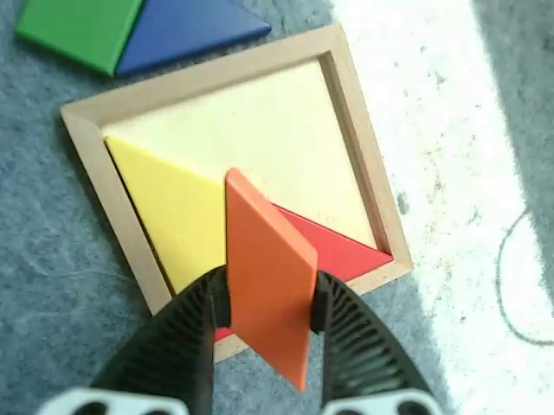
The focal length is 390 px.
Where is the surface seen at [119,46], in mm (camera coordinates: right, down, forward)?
(-64, -61, 148)

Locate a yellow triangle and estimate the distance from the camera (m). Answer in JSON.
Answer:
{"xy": [174, 217], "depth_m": 0.160}

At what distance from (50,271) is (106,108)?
6.9cm

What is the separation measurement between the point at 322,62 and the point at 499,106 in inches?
4.10

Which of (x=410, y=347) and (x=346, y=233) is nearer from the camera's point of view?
(x=346, y=233)

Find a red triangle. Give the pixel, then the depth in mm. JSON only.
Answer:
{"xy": [346, 254], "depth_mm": 182}

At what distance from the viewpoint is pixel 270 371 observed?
18.8 cm

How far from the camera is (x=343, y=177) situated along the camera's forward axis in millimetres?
186

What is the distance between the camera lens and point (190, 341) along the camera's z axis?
0.091 m

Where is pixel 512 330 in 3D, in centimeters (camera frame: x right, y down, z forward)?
(13.0, 7.1, 22.7)

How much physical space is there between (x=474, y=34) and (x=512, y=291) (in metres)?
0.143

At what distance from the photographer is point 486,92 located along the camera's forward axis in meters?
0.207

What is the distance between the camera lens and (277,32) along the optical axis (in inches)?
6.82

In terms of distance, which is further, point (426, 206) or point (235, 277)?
point (426, 206)

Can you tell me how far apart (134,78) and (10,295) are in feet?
0.325

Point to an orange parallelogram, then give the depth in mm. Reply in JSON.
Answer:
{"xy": [269, 277], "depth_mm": 111}

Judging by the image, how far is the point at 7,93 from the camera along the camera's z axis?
0.147 metres

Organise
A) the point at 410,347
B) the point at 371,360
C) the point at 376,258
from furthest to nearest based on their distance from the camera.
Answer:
the point at 410,347 > the point at 376,258 > the point at 371,360

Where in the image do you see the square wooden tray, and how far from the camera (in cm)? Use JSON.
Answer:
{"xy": [87, 143], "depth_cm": 14.8}

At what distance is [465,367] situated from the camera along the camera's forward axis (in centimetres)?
22.1

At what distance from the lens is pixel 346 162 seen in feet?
0.610
